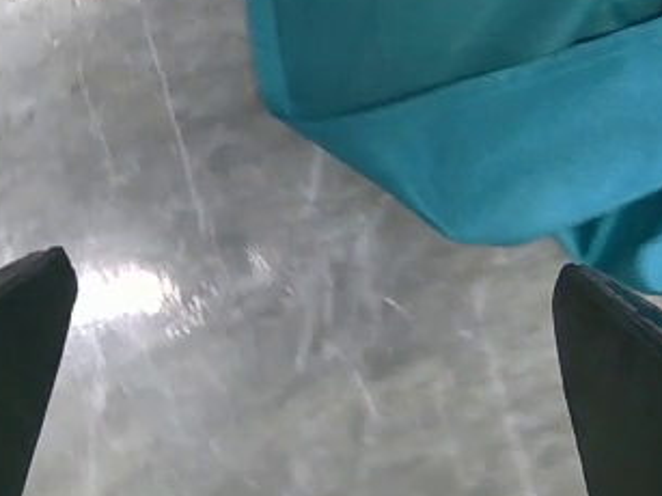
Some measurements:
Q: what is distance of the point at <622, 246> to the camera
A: Around 28.5cm.
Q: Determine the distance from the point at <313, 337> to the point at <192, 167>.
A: 7.2cm
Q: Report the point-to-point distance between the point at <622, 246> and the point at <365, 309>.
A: That's roughly 9.0cm.
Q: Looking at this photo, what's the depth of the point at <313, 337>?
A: 29.2cm or so.
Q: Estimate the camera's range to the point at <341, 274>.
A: It's 28.8cm away.
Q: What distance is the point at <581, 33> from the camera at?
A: Depth: 26.8cm.
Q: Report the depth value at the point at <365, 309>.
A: Roughly 29.3cm.
